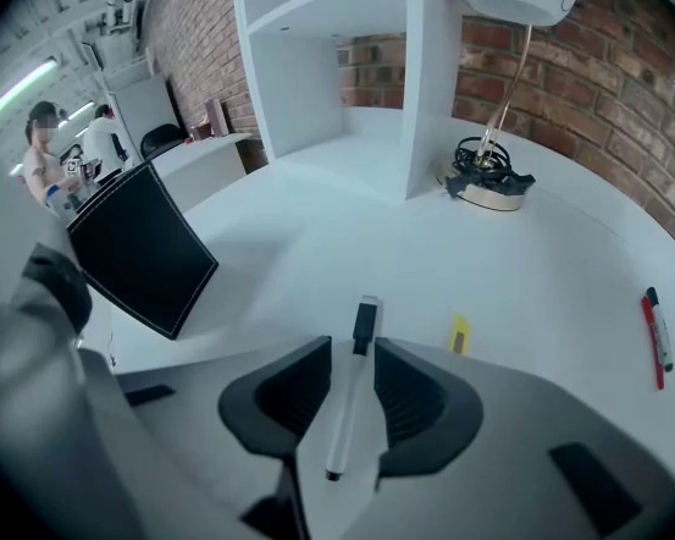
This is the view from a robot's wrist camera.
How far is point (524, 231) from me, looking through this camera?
157 millimetres
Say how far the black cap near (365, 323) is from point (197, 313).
147 millimetres
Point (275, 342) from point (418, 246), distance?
148 millimetres
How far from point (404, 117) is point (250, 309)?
229 millimetres
